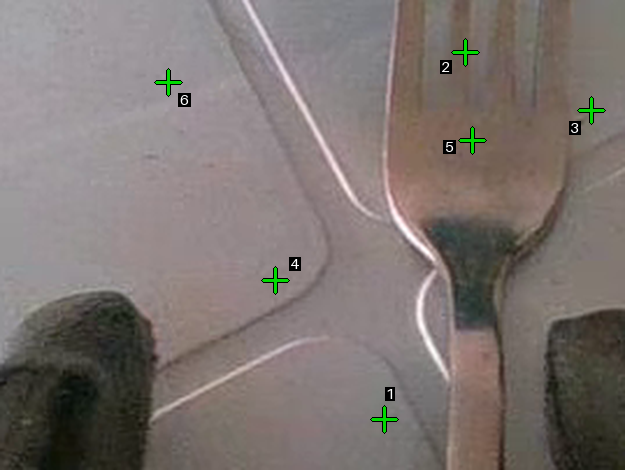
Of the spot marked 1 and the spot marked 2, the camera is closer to the spot marked 1.
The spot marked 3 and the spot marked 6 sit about 5.9 cm from each other.
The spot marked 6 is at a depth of 13.7 cm.
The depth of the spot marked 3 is 12.7 cm.
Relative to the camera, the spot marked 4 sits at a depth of 11.4 cm.
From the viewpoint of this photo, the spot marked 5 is 12.5 cm away.
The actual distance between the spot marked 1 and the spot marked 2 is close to 5.8 cm.
